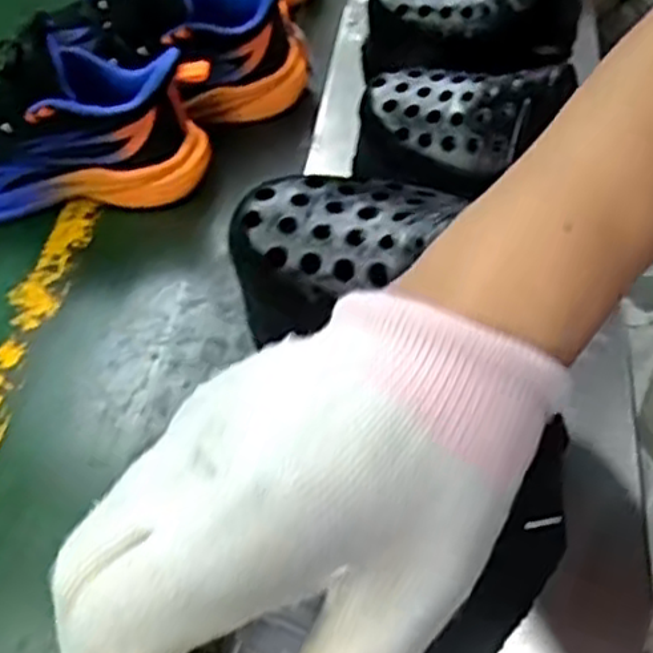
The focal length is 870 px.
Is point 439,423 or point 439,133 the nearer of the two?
point 439,423

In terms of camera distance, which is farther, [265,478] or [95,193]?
[95,193]

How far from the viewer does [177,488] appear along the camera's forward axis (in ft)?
0.61

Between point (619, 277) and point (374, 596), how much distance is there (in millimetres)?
105

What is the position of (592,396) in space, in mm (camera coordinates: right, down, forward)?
(161, 43, 519)

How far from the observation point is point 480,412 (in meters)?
0.20

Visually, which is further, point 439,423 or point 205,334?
point 205,334

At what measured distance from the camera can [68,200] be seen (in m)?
0.72

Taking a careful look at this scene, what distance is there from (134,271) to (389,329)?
51.5 cm

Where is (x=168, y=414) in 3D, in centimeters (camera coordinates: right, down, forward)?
(-10.4, 5.8, 57.0)

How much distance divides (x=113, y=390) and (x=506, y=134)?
30.2cm

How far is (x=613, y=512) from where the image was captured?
482 mm

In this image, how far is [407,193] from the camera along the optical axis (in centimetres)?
39.7

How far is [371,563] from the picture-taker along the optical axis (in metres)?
0.18

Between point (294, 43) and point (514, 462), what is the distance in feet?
2.16

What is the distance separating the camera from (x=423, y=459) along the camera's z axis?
0.608ft

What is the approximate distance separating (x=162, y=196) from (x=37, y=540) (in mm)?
299

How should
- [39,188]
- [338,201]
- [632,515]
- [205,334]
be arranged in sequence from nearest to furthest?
[338,201] < [632,515] < [205,334] < [39,188]

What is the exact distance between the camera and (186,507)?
0.18 meters

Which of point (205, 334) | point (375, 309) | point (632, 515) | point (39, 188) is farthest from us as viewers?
point (39, 188)

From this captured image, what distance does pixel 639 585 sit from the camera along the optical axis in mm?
457

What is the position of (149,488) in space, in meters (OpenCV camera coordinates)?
(-0.039, 0.036, 0.193)

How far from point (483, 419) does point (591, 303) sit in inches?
1.89
